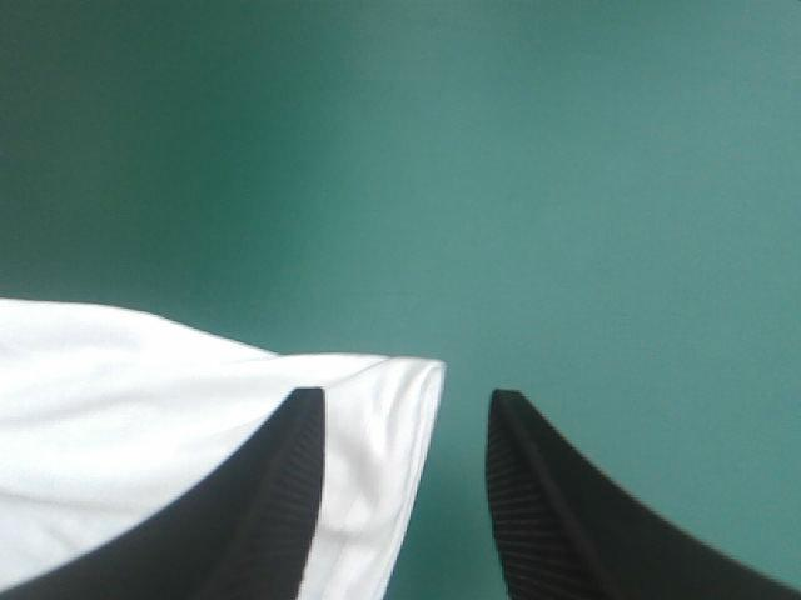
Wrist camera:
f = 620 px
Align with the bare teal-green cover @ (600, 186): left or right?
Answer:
right
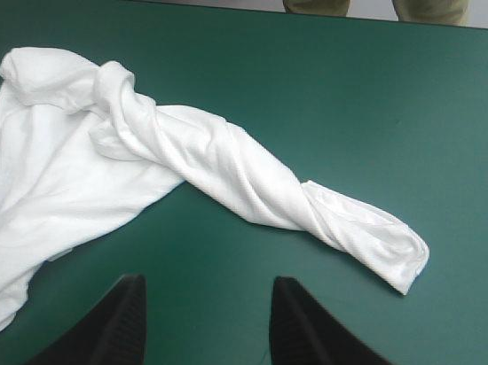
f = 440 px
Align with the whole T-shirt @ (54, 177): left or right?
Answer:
left
